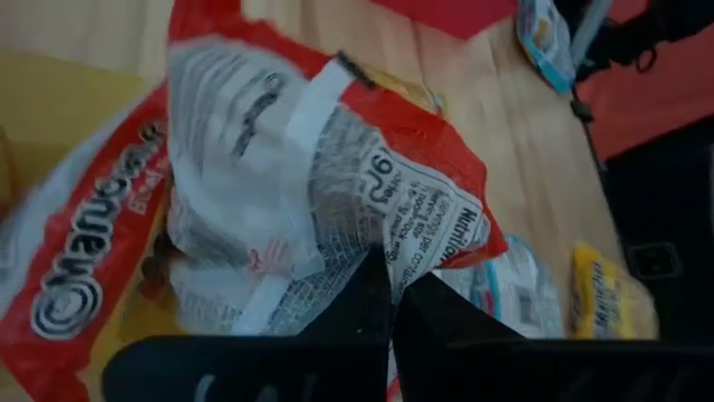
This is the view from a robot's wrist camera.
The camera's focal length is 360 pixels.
[request] Please report how much more distance separates the camera from the spot at (650,78) than from the spot at (678,304). Give it in centimeters. Answer in JSON.
[reply] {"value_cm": 181.7}
[request] Compute the depth of the spot at (42,158) in camera coordinates. Give it in centimeters. Answer in JSON.
[reply] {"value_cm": 18.9}
[request] If you measured from the camera, would the spot at (498,274) or the spot at (140,150) be closer? Answer in JSON.
[reply] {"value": "spot at (140,150)"}
[request] Quick one: depth of the spot at (237,275) in centimeters? Answer in JSON.
[reply] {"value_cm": 10.6}
[request] Give the depth of the spot at (85,53) relative to the camera. Give it in centimeters. Answer in JSON.
[reply] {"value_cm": 21.7}
[request] How long would a straight line from the spot at (678,304) to the spot at (85,53) be in centimeters? Answer in JSON.
[reply] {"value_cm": 66.7}
